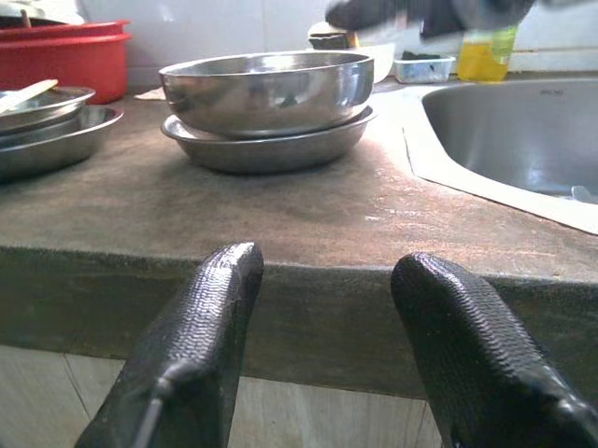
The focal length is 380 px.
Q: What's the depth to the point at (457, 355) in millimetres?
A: 70 mm
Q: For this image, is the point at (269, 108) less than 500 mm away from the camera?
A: yes
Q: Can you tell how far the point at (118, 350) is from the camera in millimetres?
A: 215 mm
